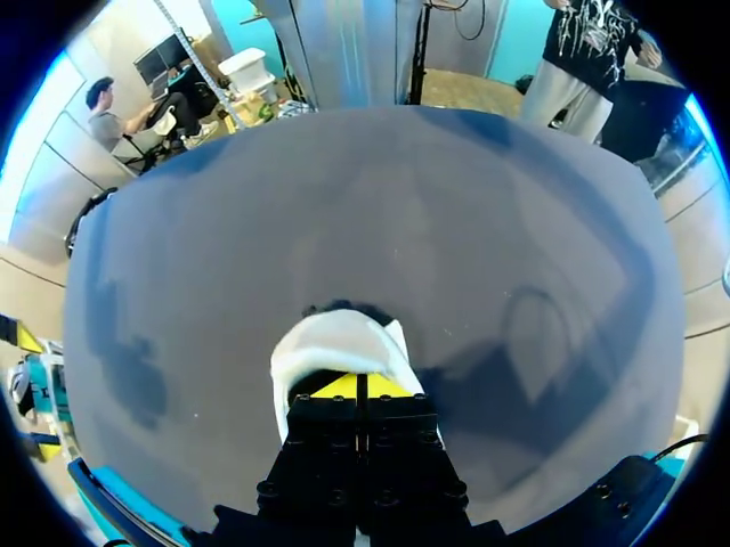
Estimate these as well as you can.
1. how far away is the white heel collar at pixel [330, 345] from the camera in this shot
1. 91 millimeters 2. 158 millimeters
1
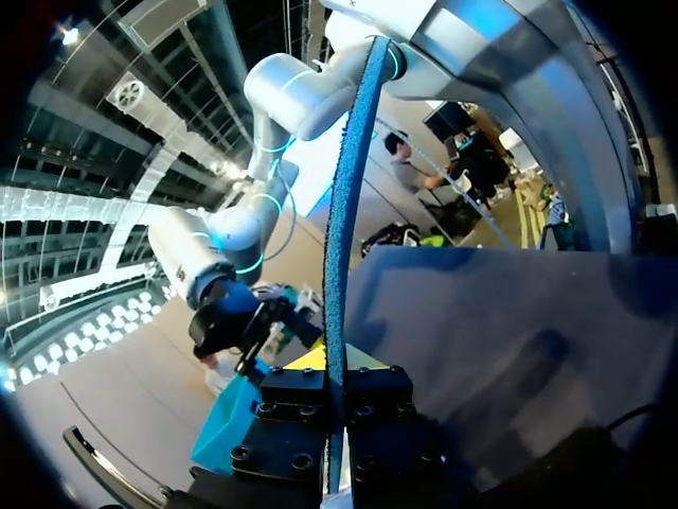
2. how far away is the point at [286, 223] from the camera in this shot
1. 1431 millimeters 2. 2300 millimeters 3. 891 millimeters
2
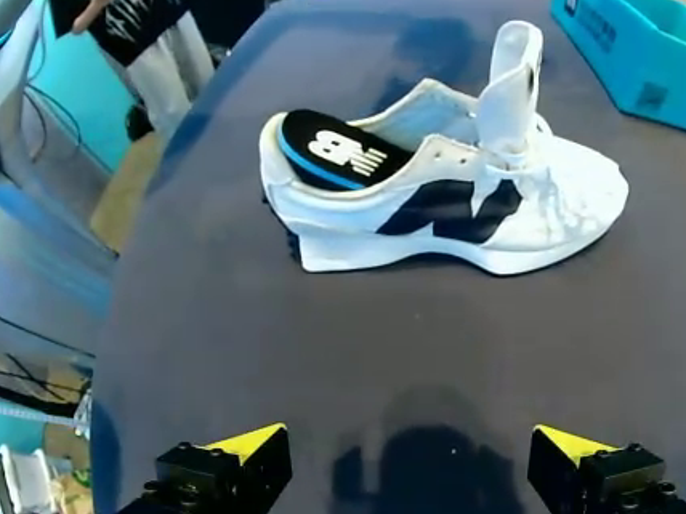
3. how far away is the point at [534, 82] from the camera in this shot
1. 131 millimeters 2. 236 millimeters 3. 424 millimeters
1
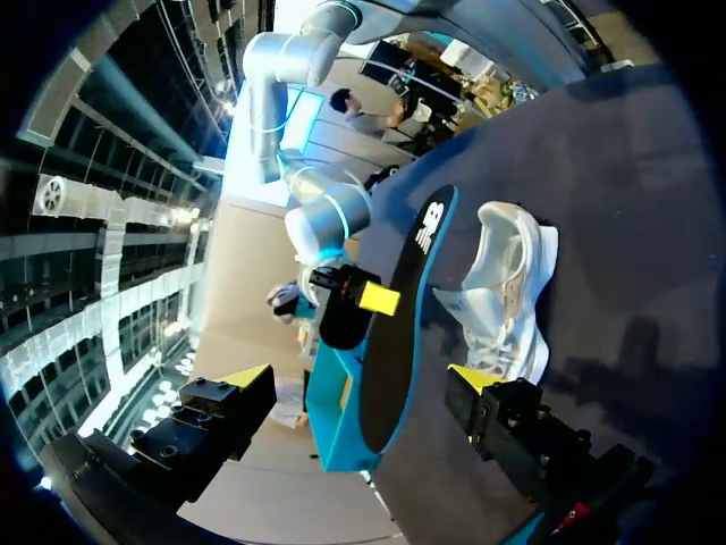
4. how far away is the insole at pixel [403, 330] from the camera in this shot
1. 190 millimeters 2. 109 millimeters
1
